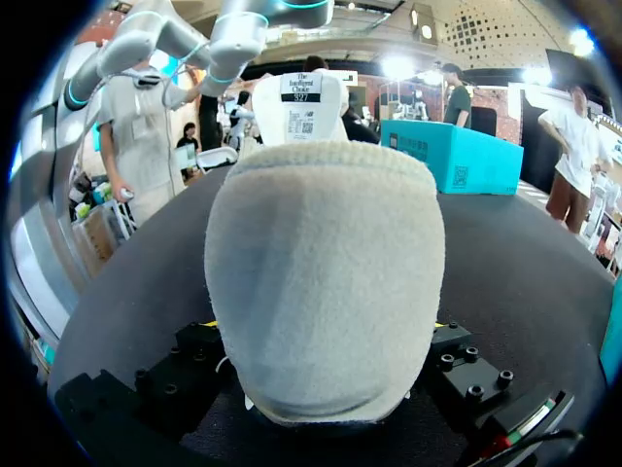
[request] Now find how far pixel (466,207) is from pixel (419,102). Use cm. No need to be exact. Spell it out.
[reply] four hundred sixty-four centimetres
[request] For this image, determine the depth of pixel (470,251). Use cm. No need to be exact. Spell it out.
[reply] twenty centimetres
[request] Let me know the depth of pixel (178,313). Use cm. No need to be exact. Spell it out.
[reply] fourteen centimetres
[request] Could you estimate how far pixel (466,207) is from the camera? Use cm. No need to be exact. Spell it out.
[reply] thirty centimetres
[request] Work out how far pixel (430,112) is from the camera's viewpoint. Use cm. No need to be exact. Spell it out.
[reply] three hundred sixty-five centimetres
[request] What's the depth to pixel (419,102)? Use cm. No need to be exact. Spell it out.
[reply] three hundred thirty-nine centimetres
